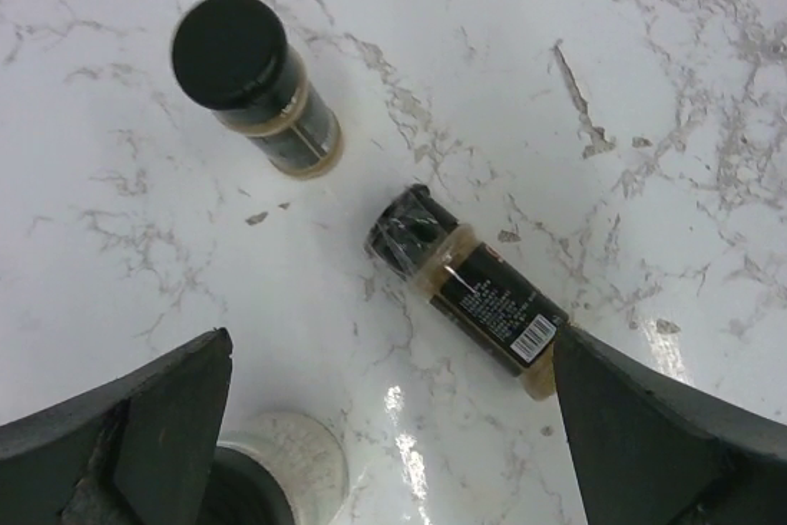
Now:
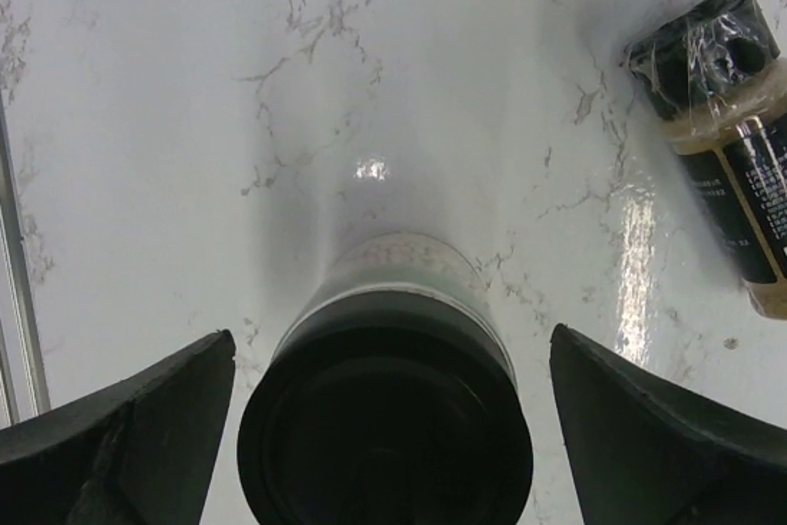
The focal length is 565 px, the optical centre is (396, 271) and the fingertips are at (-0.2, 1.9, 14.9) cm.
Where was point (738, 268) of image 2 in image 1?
[506, 369]
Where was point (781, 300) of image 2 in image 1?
[535, 384]
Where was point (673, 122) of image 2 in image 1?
[408, 282]
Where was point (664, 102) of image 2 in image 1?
[396, 273]
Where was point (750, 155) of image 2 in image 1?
[456, 291]
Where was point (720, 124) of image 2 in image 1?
[428, 277]
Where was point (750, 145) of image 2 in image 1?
[452, 284]
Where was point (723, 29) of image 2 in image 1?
[398, 222]
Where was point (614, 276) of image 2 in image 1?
[434, 402]
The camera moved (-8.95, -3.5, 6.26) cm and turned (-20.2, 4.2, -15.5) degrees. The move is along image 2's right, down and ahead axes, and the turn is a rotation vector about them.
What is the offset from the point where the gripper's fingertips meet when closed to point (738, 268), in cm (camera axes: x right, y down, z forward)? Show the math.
Same point in image 1: (506, 369)
Lens distortion: small
With the camera's turn undone = (506, 369) rotated by (20.2, -4.2, 15.5) degrees = (460, 190)
Parallax in x = 460 - 738 = -278 px
Pixels from centre = 460 - 396 = 64 px
Depth = (focal length * move right - pixels from centre * move ahead) / parallax = (565 * (-8.95) - 64 * 6.26) / (-278) = (-5056.75 - 400.64) / (-278) = -5457.39 / (-278) = 19.6 cm
Right of the camera = (x - centre x) * depth / focal length = (738 - 396) * 19.6 / 565 = 11.9 cm
Down from the camera = (y - centre y) * depth / focal length = (268 - 271) * 19.6 / 565 = -0.1 cm
Offset = (right, down, depth) - fingertips = (11.9, -0.1, 19.6) - (-0.2, 1.9, 14.9) = (12.1, -2.0, 4.7) cm
Would closing now pinch that exact spot? no
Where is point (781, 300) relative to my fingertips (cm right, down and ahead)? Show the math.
Same point in image 1: (535, 384)
Lens distortion: small
With the camera's turn undone = (535, 384) rotated by (20.2, -4.2, 15.5) degrees = (482, 211)
Parallax in x = 482 - 781 = -299 px
Pixels from centre = 482 - 396 = 86 px
Depth = (focal length * move right - pixels from centre * move ahead) / parallax = (565 * (-8.95) - 86 * 6.26) / (-299) = (-5056.75 - 538.36) / (-299) = -5595.11 / (-299) = 18.7 cm
Right of the camera ≈ 12.9 cm
Down from the camera ≈ 1.0 cm
Offset = (right, down, depth) - fingertips = (12.9, 1.0, 18.7) - (-0.2, 1.9, 14.9) = (13.1, -0.9, 3.8) cm
Would closing now pinch that exact spot? no
